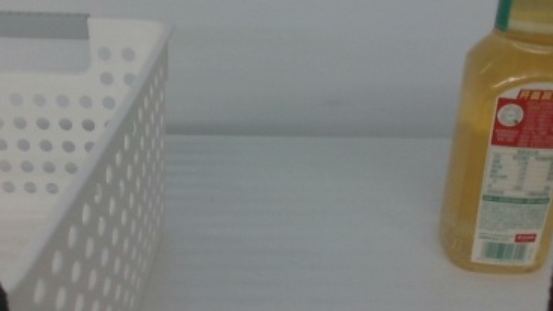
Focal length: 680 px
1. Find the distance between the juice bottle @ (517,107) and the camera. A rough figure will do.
Around 36 centimetres.
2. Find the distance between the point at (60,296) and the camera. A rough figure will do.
Around 23 centimetres.
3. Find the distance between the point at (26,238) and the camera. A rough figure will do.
Around 44 centimetres.
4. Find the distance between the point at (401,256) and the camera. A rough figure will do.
Around 44 centimetres.
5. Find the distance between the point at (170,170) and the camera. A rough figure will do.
Around 53 centimetres.
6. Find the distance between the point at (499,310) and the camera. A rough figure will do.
Around 39 centimetres.
